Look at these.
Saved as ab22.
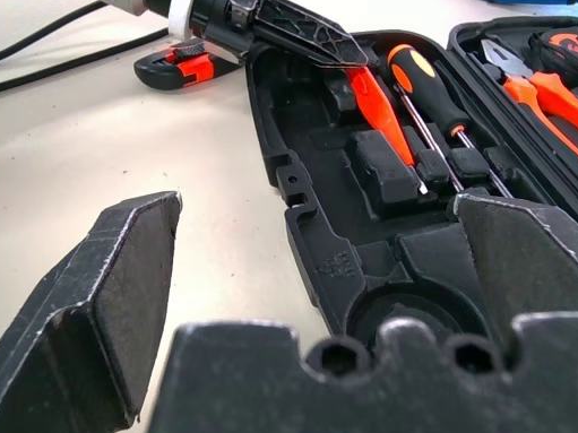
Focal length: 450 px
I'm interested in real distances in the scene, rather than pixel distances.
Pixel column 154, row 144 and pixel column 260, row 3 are 93 mm apart.
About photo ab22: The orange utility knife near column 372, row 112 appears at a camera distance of 241 mm.
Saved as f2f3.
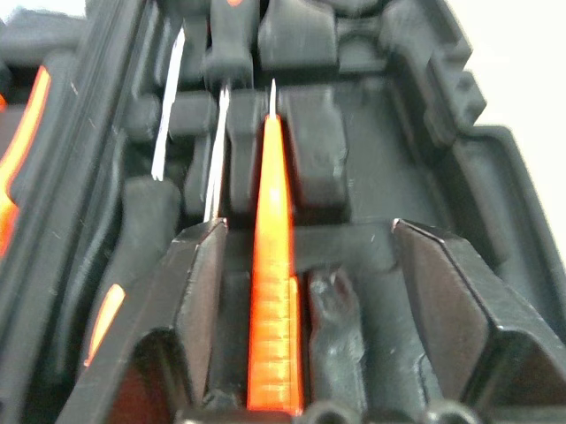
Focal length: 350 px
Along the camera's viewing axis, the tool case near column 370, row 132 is 142 mm out.
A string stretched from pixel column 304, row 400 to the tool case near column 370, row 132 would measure 102 mm.
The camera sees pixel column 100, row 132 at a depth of 119 mm.
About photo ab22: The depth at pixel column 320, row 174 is 223 mm.
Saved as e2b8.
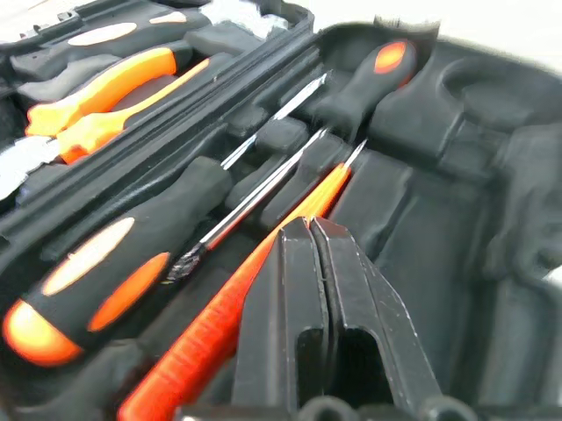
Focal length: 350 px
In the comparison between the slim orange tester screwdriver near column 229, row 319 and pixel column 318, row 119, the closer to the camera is the slim orange tester screwdriver near column 229, row 319.
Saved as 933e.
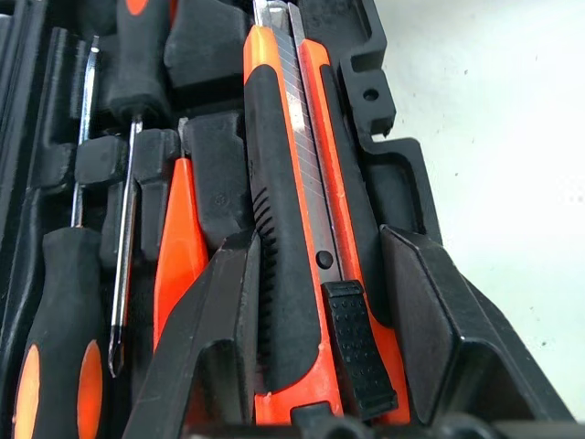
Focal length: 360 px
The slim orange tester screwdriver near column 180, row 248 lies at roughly 105 mm from the camera.
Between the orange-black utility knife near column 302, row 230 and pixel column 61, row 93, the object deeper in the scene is pixel column 61, row 93.
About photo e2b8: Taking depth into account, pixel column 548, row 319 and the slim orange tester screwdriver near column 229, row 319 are 82 mm apart.
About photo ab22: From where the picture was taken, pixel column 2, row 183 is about 220 mm away.
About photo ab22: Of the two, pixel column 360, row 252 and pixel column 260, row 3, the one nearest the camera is pixel column 360, row 252.
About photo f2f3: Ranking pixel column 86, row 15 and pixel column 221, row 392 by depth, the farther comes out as pixel column 86, row 15.
